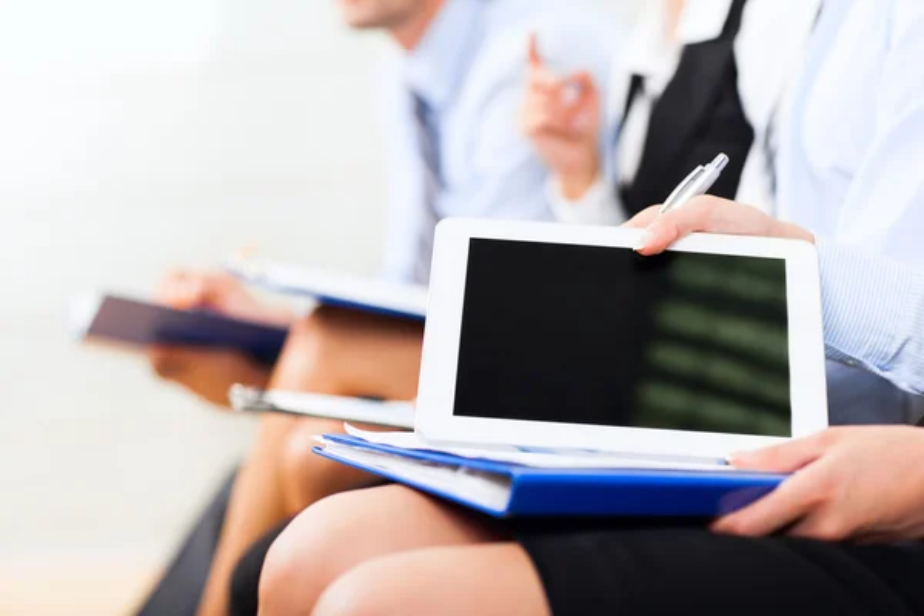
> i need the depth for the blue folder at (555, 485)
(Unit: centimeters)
62.1 centimeters.
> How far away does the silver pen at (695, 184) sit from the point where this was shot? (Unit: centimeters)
76.7 centimeters.
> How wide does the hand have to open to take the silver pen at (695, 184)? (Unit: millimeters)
12 millimeters.
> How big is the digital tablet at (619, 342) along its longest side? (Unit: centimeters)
20.7 centimeters.
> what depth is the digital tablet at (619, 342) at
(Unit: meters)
0.733 meters.
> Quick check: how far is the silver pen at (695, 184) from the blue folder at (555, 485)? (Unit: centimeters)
22.3 centimeters.
